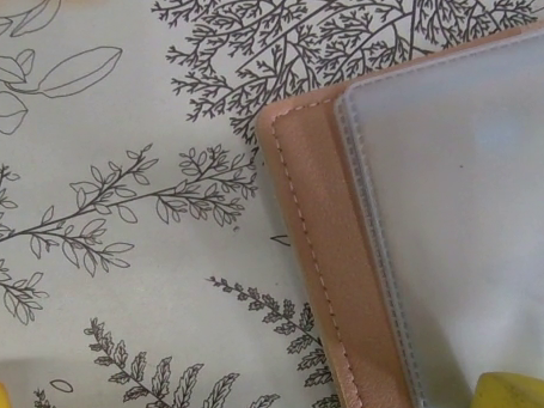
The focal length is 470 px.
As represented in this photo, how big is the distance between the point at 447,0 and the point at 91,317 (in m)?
0.106

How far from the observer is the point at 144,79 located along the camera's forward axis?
0.342ft

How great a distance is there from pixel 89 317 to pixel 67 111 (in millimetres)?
46

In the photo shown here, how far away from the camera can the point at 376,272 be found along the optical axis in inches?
3.90

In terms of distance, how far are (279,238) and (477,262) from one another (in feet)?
0.136

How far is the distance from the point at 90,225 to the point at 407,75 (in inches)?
2.96

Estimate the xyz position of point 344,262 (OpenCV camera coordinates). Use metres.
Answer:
(0.015, 0.012, 0.100)

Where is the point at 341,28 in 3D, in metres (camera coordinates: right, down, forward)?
(0.015, -0.039, 0.108)

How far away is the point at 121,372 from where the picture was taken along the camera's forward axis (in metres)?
0.098

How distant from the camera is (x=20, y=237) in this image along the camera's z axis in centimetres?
10.0

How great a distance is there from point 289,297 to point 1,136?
0.244ft

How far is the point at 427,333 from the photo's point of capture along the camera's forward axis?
0.324 feet

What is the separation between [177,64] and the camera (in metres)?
0.105

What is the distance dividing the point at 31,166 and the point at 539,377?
4.70 inches

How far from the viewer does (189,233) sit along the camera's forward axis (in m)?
0.102

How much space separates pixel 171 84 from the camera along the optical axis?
0.343 ft

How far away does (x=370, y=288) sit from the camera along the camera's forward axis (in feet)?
0.325

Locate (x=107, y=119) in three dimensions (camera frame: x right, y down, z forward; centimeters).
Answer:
(-3.7, -1.9, 10.3)
